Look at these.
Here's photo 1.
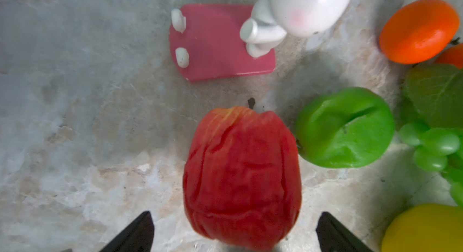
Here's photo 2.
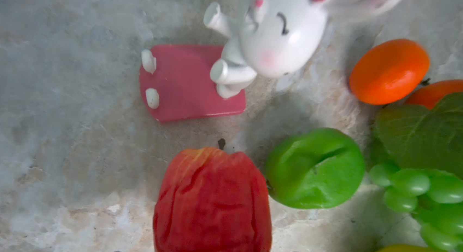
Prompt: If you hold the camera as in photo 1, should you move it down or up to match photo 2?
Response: up

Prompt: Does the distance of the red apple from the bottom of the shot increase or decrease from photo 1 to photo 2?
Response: decrease

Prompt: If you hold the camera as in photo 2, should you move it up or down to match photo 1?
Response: down

